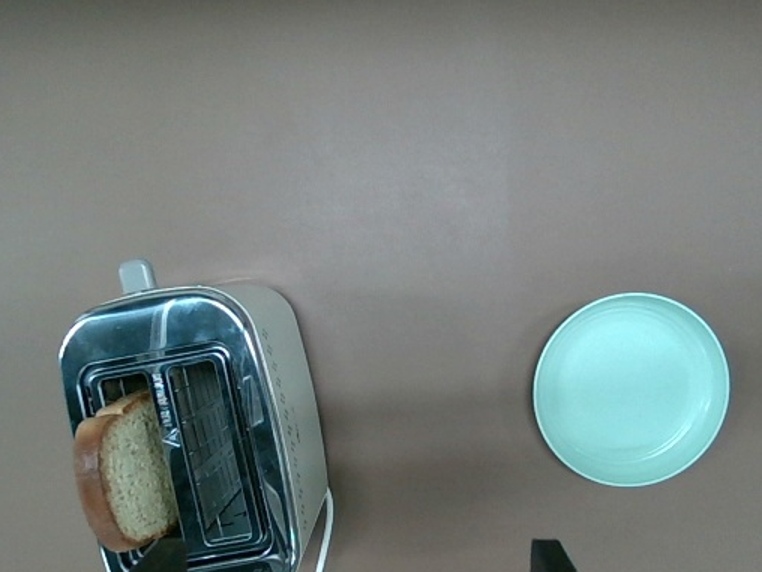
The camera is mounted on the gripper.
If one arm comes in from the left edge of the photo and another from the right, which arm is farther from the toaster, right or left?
Right
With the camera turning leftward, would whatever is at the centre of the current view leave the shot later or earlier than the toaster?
Earlier
